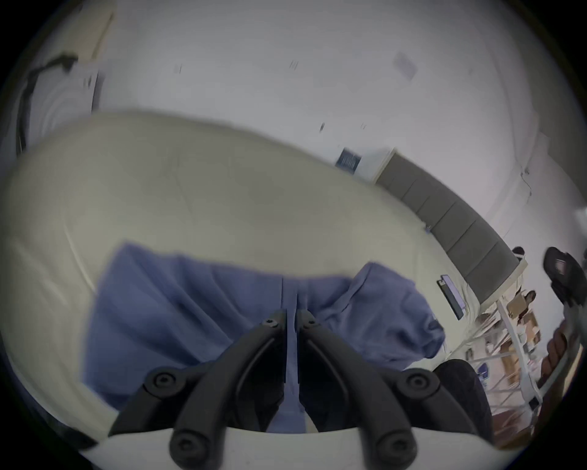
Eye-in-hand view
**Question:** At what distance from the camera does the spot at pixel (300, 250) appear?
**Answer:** ~0.341 m

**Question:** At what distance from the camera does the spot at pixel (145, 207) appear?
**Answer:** ~0.259 m

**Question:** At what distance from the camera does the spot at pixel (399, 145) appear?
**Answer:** ~1.170 m

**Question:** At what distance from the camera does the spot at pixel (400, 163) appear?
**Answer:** ~1.029 m

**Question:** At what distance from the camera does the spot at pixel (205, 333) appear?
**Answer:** ~0.159 m

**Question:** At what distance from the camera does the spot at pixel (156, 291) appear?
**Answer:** ~0.165 m

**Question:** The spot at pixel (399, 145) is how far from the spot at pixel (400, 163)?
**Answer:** ~0.319 m

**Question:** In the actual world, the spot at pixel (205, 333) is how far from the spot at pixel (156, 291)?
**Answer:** ~0.082 m

